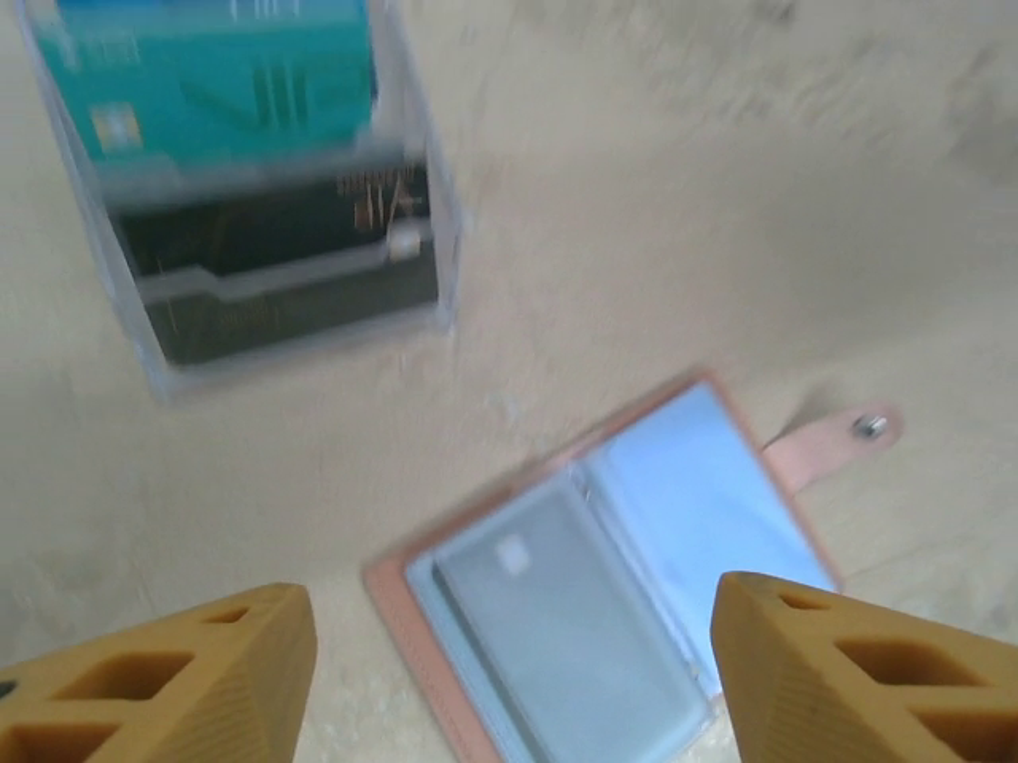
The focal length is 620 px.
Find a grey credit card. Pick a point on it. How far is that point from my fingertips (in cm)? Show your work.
Where the fingertips would meet: at (507, 603), depth ~ 9.4 cm
Grey credit card: at (589, 674), depth ~ 20.3 cm
Forward = object depth - fingertip depth = 20.3 - 9.4 = 10.9 cm
Right of the fingertips ~ 2.8 cm
Down from the fingertips ~ 6.4 cm
Distance = sqrt(forward**2 + right**2 + down**2) = sqrt(10.9**2 + 2.8**2 + 6.4**2) = 12.9 cm
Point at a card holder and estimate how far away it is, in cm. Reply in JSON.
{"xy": [546, 615], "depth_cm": 20.4}
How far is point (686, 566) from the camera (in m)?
0.23
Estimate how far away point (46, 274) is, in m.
0.20
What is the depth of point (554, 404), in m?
0.24
